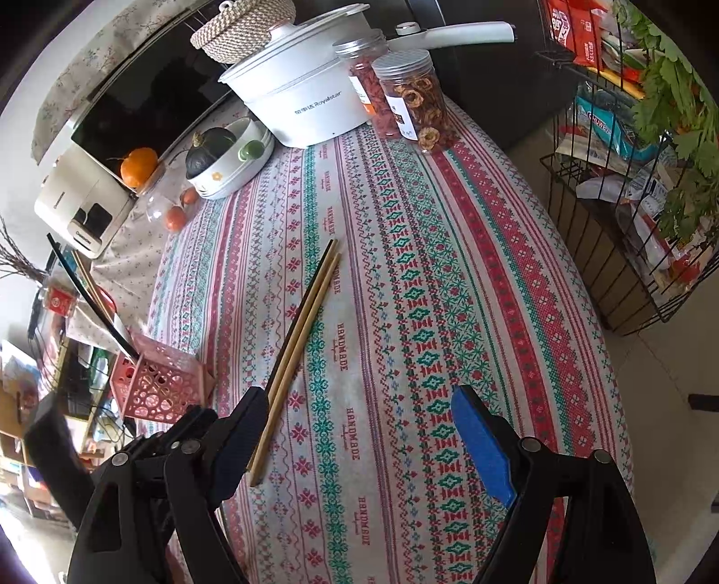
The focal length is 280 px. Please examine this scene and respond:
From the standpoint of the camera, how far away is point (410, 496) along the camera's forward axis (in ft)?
0.525

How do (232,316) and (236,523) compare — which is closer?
(236,523)

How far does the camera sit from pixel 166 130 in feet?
1.246

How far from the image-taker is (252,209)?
1.173 feet

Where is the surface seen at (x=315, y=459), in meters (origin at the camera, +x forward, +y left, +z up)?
(0.198, 0.037, -0.115)

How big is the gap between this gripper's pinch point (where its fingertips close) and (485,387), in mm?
92

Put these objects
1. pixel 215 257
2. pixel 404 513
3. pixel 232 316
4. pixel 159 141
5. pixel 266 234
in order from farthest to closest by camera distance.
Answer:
pixel 159 141 > pixel 215 257 > pixel 266 234 > pixel 232 316 > pixel 404 513

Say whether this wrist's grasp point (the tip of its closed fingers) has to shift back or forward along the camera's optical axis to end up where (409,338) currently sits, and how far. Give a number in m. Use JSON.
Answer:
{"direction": "forward", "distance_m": 0.076}

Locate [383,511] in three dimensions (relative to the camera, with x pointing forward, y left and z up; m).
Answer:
(0.161, -0.016, -0.140)

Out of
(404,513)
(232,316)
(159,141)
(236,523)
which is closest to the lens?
(404,513)

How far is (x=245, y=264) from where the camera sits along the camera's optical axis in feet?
1.037

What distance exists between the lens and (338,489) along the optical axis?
0.182 metres

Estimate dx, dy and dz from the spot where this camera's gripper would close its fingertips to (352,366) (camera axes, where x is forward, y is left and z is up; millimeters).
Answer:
(87, 8, -4)

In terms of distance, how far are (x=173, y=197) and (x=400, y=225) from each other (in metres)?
0.467

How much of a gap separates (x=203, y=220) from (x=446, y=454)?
49.7 cm

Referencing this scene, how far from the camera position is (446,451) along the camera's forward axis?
0.164 m

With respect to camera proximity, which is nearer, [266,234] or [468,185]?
[468,185]

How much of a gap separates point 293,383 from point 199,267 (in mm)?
261

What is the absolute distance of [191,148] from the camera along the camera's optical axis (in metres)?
0.340

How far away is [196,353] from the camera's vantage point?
0.302m

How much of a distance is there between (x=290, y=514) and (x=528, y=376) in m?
0.216

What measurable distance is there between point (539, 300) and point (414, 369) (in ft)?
0.348

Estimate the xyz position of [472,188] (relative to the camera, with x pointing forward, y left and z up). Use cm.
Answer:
(22.9, -10.6, 12.2)

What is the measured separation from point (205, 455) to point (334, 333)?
170 millimetres

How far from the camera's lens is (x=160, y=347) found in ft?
0.799

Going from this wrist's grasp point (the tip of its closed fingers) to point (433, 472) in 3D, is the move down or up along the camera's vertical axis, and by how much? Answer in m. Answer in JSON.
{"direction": "down", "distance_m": 0.069}

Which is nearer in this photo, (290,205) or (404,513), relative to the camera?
(404,513)
